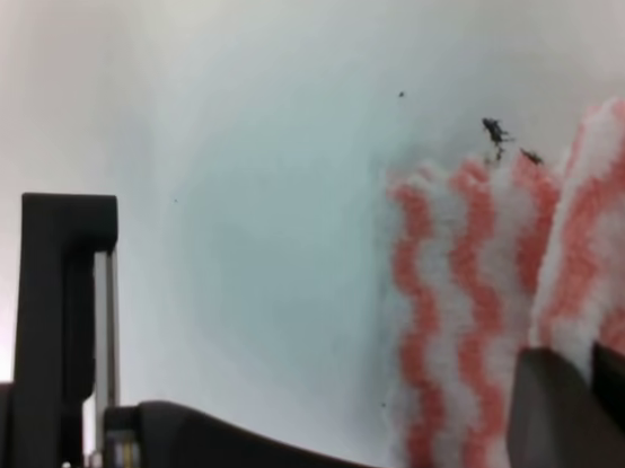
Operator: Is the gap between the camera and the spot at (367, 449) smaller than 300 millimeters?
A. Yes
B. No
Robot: A
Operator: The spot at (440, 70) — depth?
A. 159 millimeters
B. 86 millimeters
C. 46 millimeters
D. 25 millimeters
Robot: A
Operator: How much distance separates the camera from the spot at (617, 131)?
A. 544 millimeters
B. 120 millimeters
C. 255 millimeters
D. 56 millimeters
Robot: B
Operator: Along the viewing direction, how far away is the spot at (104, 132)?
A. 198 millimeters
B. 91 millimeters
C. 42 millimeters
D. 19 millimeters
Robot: A
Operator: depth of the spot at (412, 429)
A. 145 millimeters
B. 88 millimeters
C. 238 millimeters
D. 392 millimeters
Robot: A
